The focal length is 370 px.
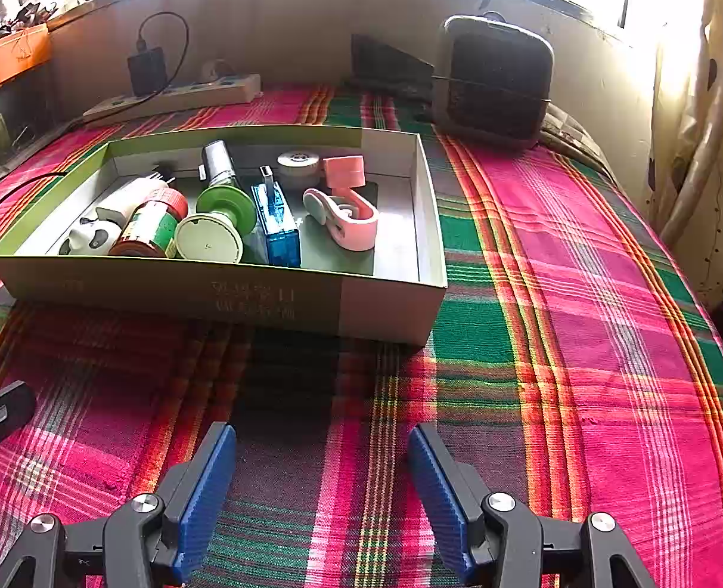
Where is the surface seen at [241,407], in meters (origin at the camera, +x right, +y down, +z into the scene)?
(-0.044, 0.041, 0.125)

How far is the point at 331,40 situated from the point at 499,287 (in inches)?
17.63

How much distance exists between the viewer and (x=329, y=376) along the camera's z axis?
0.14 metres

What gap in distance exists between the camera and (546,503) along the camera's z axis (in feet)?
0.35

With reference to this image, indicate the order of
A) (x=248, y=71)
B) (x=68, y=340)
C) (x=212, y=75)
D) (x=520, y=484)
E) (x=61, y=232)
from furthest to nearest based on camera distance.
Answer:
(x=248, y=71), (x=212, y=75), (x=61, y=232), (x=68, y=340), (x=520, y=484)

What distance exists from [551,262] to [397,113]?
270 mm

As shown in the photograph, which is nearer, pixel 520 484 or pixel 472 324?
pixel 520 484

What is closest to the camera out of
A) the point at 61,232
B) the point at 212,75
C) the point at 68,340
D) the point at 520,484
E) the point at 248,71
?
the point at 520,484

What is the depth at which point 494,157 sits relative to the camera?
319mm

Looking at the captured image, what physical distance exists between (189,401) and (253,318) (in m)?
0.04

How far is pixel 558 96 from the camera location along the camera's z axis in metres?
0.45

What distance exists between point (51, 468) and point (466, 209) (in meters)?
0.27

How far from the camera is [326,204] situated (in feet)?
0.62

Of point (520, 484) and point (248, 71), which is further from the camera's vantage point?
point (248, 71)

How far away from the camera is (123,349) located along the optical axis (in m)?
0.14

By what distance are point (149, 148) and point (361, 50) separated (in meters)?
0.34

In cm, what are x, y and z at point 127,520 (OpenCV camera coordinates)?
(-4.9, 4.7, 5.5)

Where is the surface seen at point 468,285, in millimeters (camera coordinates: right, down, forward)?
(55, -5, 183)

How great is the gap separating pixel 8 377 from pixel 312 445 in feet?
0.52

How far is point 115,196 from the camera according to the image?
183 millimetres

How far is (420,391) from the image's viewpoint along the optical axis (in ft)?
0.45

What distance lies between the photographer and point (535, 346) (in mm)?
157
